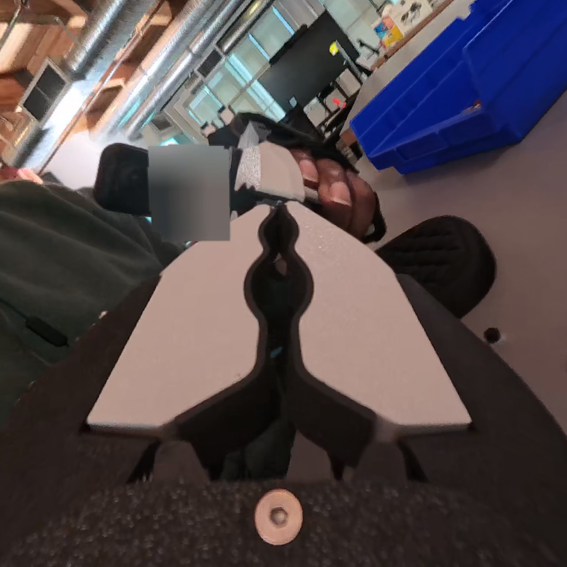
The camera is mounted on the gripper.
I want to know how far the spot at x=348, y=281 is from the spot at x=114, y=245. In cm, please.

Approx. 32.5 cm

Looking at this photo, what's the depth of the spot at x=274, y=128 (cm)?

Approx. 22.5 cm

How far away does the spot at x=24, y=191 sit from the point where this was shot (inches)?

Approx. 13.7 in

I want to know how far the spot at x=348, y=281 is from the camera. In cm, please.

Approx. 9.4 cm

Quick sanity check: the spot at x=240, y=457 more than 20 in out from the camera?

Nope

